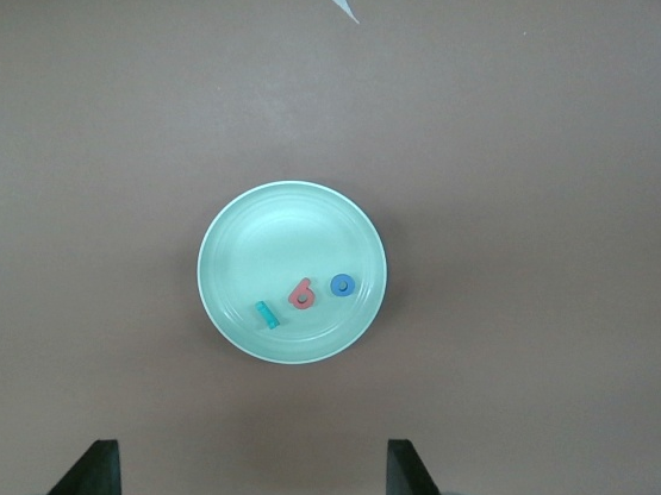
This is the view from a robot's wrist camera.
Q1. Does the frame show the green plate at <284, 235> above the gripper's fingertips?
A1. Yes.

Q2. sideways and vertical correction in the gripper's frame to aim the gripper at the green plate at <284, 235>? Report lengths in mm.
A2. 10 millimeters right, 77 millimeters up.

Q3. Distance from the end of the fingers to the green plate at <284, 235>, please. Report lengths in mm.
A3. 348 millimeters.

